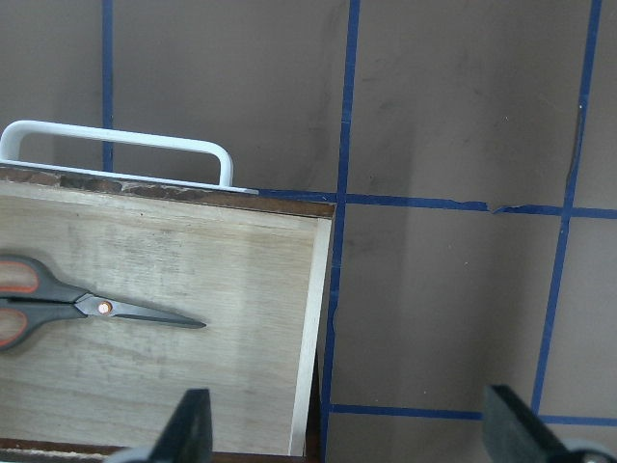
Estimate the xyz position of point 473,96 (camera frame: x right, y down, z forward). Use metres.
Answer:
(0.165, -0.137, 0.449)

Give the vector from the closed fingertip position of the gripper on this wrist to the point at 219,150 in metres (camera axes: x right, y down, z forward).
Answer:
(-0.076, -0.116, 0.156)

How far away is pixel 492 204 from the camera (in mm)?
470

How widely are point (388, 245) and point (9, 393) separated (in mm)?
371

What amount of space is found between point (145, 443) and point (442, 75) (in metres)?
0.434

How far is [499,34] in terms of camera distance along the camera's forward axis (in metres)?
0.438

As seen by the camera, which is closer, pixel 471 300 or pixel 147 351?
pixel 147 351

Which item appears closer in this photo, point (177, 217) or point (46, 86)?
point (177, 217)

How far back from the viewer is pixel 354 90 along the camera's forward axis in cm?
44.8

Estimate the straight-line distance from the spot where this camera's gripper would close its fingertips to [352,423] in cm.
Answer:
39.4

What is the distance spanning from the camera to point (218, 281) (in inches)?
14.19

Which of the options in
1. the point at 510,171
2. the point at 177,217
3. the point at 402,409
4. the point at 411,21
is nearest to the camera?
the point at 177,217

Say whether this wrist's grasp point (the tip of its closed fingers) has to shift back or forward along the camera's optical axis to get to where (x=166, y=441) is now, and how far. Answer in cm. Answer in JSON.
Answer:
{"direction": "back", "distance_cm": 4.7}

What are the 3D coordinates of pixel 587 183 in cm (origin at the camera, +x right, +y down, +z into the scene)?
(29.1, -5.2, 46.6)

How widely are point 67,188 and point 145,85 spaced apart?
194 millimetres

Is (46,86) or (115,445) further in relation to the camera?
(46,86)

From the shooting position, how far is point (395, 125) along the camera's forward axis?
1.492 feet

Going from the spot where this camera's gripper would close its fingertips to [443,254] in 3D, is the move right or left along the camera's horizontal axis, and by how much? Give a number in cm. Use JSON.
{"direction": "right", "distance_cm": 13.2}

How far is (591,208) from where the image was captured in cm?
47.1

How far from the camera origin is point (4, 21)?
0.434 meters

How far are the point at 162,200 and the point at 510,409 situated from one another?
0.779 ft

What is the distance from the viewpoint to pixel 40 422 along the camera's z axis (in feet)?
1.216

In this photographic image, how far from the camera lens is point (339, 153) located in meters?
0.460

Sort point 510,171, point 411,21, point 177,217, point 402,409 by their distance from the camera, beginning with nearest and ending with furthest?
point 177,217, point 411,21, point 510,171, point 402,409

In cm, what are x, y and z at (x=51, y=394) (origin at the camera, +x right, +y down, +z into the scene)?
(-21.3, 13.3, 36.8)

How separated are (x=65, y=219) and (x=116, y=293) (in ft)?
0.234

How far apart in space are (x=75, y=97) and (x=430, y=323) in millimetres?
441
